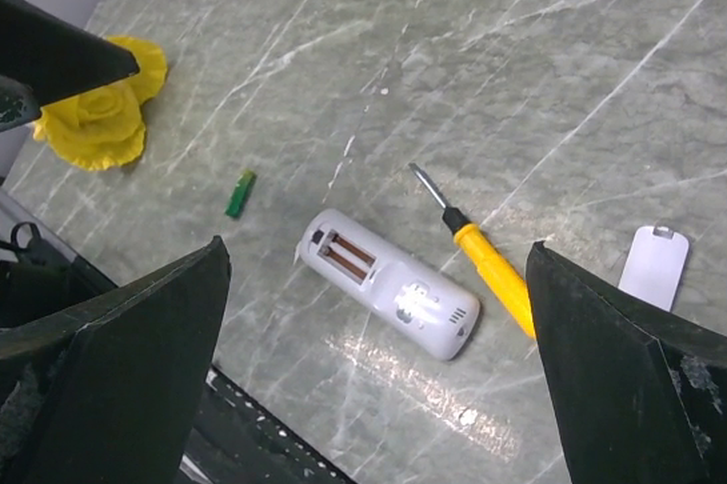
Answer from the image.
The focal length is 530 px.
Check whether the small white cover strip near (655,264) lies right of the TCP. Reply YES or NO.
YES
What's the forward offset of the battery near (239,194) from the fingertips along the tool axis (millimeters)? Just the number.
206
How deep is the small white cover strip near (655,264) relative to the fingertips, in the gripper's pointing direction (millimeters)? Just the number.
70
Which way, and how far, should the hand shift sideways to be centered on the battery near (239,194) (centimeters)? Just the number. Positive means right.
-12.9
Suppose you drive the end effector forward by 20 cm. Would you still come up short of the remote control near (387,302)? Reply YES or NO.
NO
